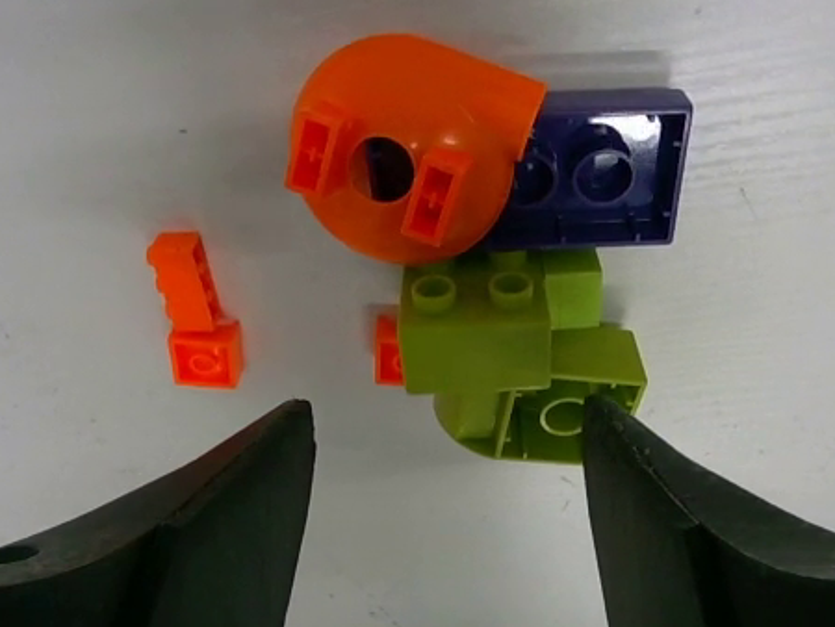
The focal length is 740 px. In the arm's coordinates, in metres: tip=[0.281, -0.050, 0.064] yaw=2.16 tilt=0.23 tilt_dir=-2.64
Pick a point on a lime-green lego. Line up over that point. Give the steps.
Lime-green lego: pixel (533, 423)
Going straight down, the gripper lands at: (447, 380)
Gap right in the image ~ 0.020 m
Gap up in the image ~ -0.029 m
Image right, in the arm's axes = (cos(yaw), sin(yaw)) = (cos(2.16), sin(2.16)) = (-0.556, 0.831)
Image up, in the arm's axes = (-sin(yaw), cos(yaw)) = (-0.831, -0.556)
Move = gap right * image right + gap up * image up = 0.020 * (-0.556, 0.831) + (-0.029) * (-0.831, -0.556) = (0.013, 0.033) m
Goal = tip + move = (0.281, -0.050) + (0.013, 0.033) = (0.294, -0.017) m
Distance to move = sqrt(0.013**2 + 0.033**2) = 0.035 m
Lined up before the move (within 0.02 m)? 0.035 >= 0.02, so no
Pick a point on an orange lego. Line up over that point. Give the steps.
Orange lego: pixel (409, 127)
Going straight down, the gripper lands at: (447, 380)
Gap right in the image ~ -0.005 m
Gap up in the image ~ 0.053 m
Image right, in the arm's axes = (cos(yaw), sin(yaw)) = (cos(2.16), sin(2.16)) = (-0.556, 0.831)
Image up, in the arm's axes = (-sin(yaw), cos(yaw)) = (-0.831, -0.556)
Move = gap right * image right + gap up * image up = -0.005 * (-0.556, 0.831) + 0.053 * (-0.831, -0.556) = (-0.041, -0.034) m
Goal = tip + move = (0.281, -0.050) + (-0.041, -0.034) = (0.240, -0.084) m
Distance to move = sqrt((-0.041)**2 + (-0.034)**2) = 0.053 m
Lined up before the move (within 0.02 m)? 0.053 >= 0.02, so no
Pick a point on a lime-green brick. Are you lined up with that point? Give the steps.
Lime-green brick: pixel (570, 269)
Going straight down, the gripper lands at: (447, 380)
Gap right in the image ~ 0.027 m
Gap up in the image ~ 0.015 m
Image right, in the arm's axes = (cos(yaw), sin(yaw)) = (cos(2.16), sin(2.16)) = (-0.556, 0.831)
Image up, in the arm's axes = (-sin(yaw), cos(yaw)) = (-0.831, -0.556)
Move = gap right * image right + gap up * image up = 0.027 * (-0.556, 0.831) + 0.015 * (-0.831, -0.556) = (-0.027, 0.014) m
Goal = tip + move = (0.281, -0.050) + (-0.027, 0.014) = (0.254, -0.036) m
Distance to move = sqrt((-0.027)**2 + 0.014**2) = 0.030 m
Lined up (within 0.02 m)? 0.030 >= 0.02, so no
